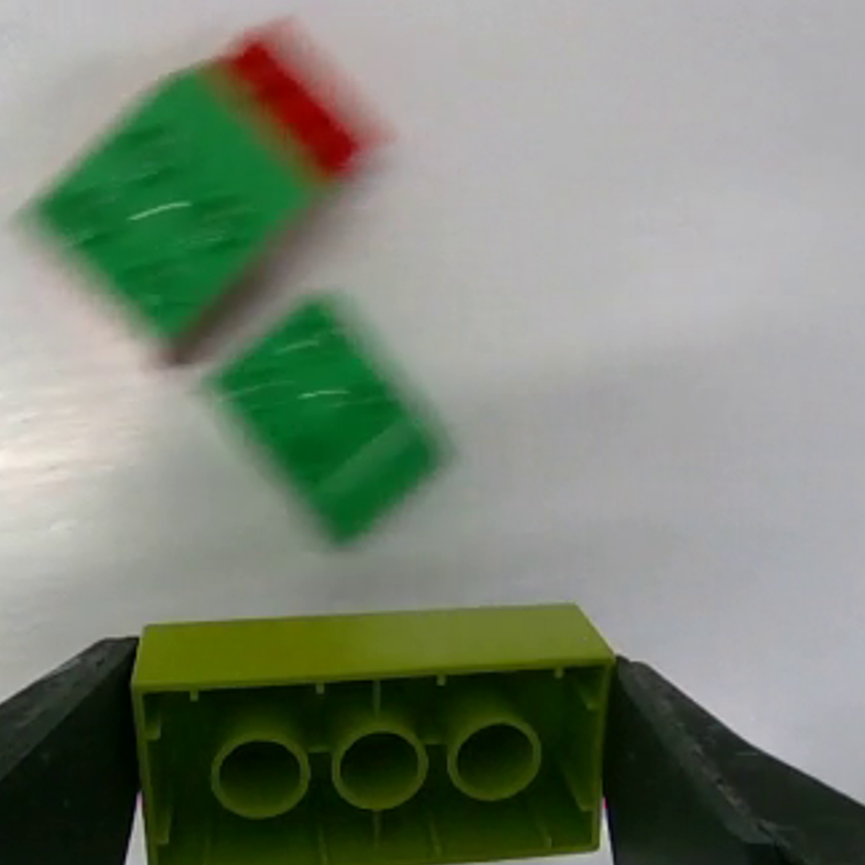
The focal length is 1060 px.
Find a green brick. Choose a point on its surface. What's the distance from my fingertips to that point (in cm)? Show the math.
Where the fingertips would meet: pixel (372, 679), depth ≈ 14.9 cm
Green brick: pixel (186, 191), depth ≈ 18.6 cm
Ahead = object depth − fingertip depth = 18.6 − 14.9 = 3.7 cm
Right of the fingertips ≈ -3.4 cm
Down from the fingertips ≈ -8.2 cm
Total distance = √(ahead² + right² + down²) = √(3.7² + (-3.4)² + (-8.2)²) = 9.6 cm
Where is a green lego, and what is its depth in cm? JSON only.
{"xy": [429, 737], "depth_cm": 14.1}
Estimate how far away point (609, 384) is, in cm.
24.7
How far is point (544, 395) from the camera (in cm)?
24.3
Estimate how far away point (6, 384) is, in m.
0.22
